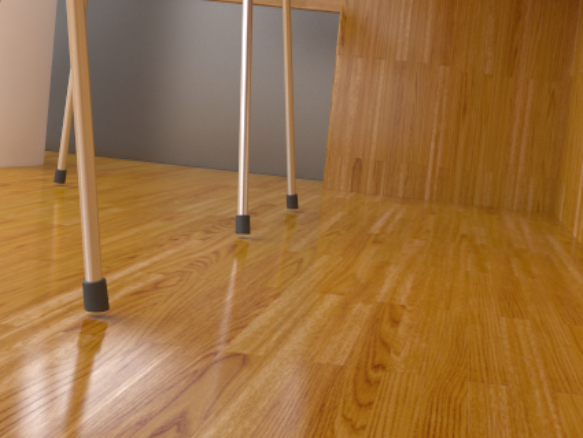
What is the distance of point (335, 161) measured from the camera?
2373 mm

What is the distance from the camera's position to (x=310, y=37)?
261 centimetres

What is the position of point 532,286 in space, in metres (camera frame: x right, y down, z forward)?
(0.25, 0.07, 1.25)

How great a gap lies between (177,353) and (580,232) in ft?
3.72

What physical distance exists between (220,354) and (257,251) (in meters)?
0.53

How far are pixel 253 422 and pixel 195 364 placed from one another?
0.13 m

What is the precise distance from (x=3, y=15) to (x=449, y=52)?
0.83 m

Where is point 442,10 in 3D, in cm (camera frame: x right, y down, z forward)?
(29, -40, 232)

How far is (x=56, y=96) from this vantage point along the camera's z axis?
8.87 ft

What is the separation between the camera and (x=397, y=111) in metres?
2.35

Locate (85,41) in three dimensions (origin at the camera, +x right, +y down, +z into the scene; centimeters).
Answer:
(-14, -12, 82)

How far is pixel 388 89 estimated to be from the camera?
92.4 inches

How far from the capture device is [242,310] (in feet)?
3.09

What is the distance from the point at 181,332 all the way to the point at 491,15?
1611 millimetres

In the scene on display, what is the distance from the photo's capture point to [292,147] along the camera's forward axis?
1.80 m

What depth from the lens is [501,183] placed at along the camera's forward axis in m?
2.33

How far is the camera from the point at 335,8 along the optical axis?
8.49 ft

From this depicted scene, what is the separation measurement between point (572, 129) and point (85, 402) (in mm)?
1609
